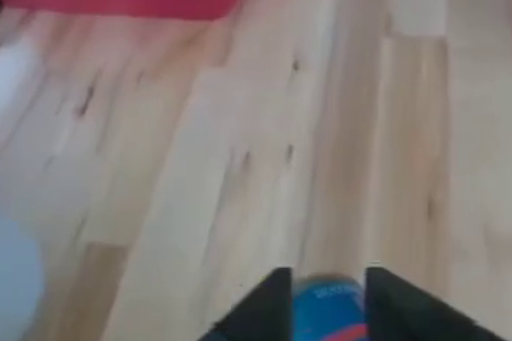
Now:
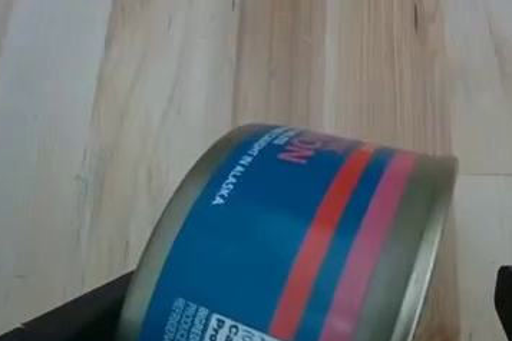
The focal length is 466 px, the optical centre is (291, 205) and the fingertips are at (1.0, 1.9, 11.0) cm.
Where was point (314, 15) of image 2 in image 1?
[359, 201]
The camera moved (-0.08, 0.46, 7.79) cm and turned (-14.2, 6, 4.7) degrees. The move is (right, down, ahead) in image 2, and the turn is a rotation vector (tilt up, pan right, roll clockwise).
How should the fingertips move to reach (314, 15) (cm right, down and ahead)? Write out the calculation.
In image 1: (359, 201)
Lens distortion: small
Without the rotation = (359, 201) rotated by (14.2, -6, -4.7) degrees = (306, 80)
Shift in y = 80 − 15 = 65 px
Pixels from centre = 80 − 205 = -125 px
Depth = (focal length × move down − pixels from centre × move ahead) ÷ shift = (466 × 0.46 − (-125) × 7.79) ÷ 65 = (214.36 − (-973.75)) ÷ 65 = 1188.11 ÷ 65 = 18.3 cm
Right of the camera = (x − centre x) × depth ÷ focal length = (314 − 291) × 18.3 ÷ 466 = 0.9 cm
Down from the camera = (y − centre y) × depth ÷ focal length = (15 − 205) × 18.3 ÷ 466 = -7.5 cm
From the fingertips = (right, down, depth) − fingertips = (0.9, -7.5, 18.3) − (1.0, 1.9, 11.0) = (-0.1, -9.4, 7.3) cm
Between the fingers? no
